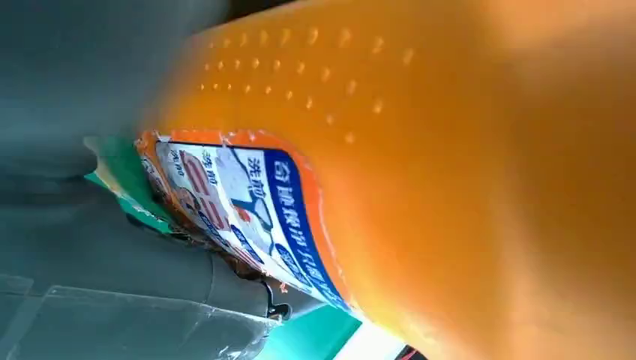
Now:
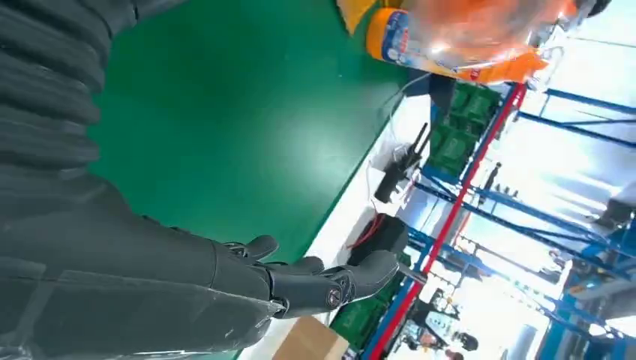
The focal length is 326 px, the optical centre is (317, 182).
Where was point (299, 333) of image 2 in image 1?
out of view
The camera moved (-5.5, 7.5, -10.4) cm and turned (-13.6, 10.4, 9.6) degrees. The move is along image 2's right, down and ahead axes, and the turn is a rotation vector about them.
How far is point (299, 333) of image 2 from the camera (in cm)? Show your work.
In image 1: out of view, so can't triangulate
Estimated depth ≈ 87.8 cm
